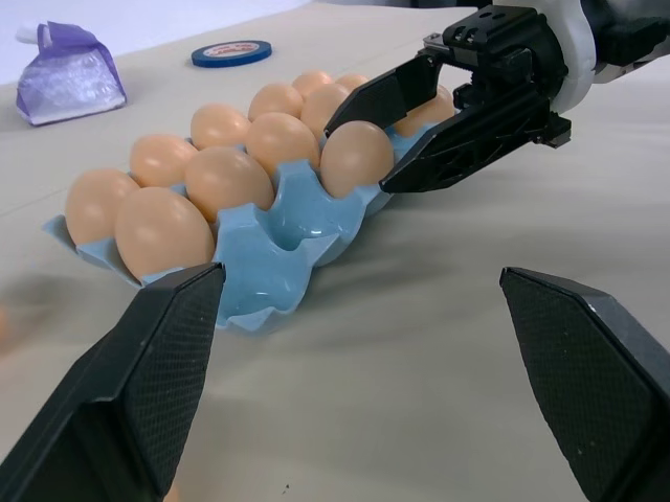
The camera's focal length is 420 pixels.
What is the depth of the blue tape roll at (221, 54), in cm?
61.7
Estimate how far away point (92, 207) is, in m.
0.204
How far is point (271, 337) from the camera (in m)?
0.180
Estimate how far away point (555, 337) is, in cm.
8.0
